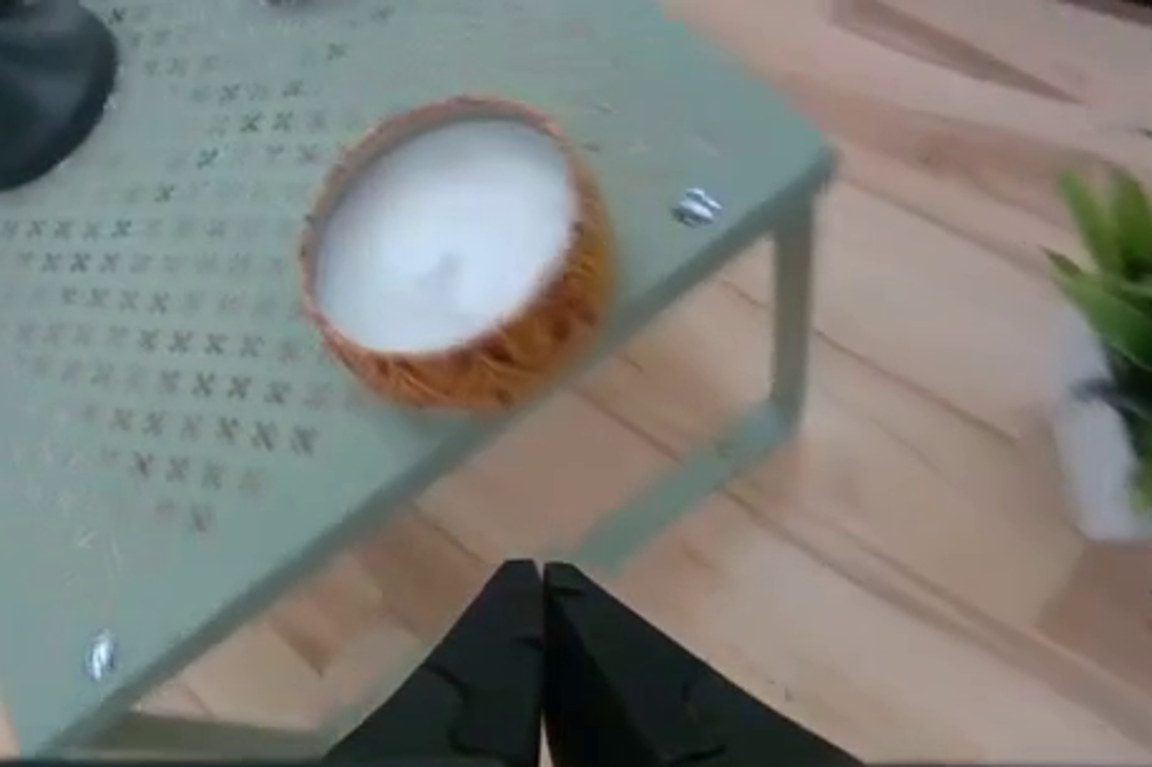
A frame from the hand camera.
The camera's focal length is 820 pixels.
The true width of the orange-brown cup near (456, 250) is 6.5 centimeters.
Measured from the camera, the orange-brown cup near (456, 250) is 16.4 centimeters away.
